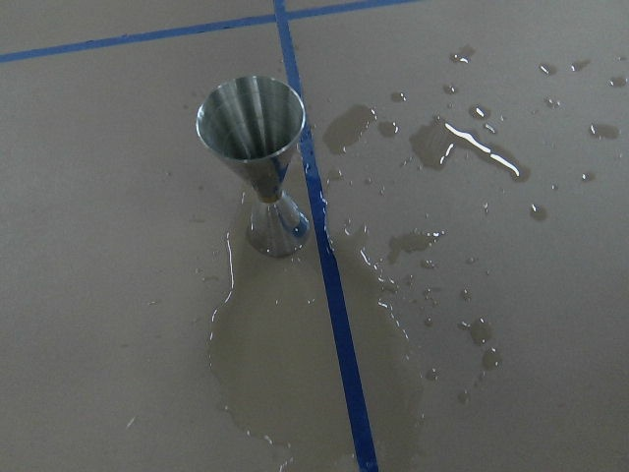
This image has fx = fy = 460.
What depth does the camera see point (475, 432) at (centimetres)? 25.0
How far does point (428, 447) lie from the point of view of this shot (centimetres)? 24.8
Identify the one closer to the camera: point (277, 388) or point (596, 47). point (277, 388)
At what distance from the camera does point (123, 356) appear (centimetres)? 27.6
